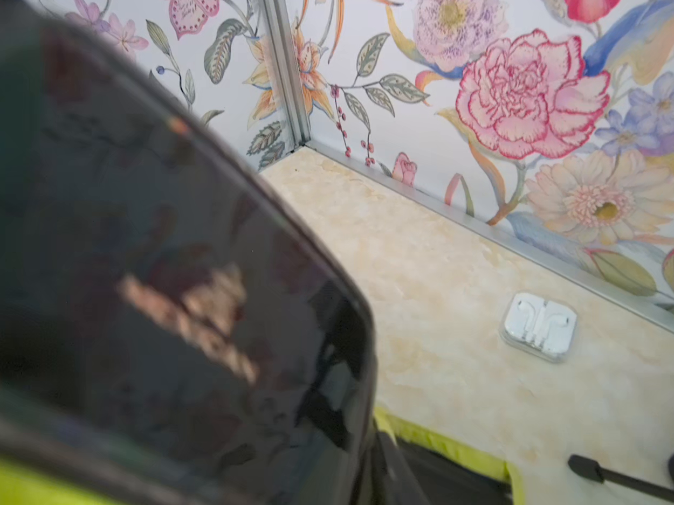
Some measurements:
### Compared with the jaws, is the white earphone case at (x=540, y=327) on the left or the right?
right

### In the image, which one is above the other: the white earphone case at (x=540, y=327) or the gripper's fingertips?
the white earphone case at (x=540, y=327)

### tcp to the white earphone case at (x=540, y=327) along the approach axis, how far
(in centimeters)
22.7cm

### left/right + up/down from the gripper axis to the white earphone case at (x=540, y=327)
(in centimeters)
right by 21.3cm, down by 13.4cm

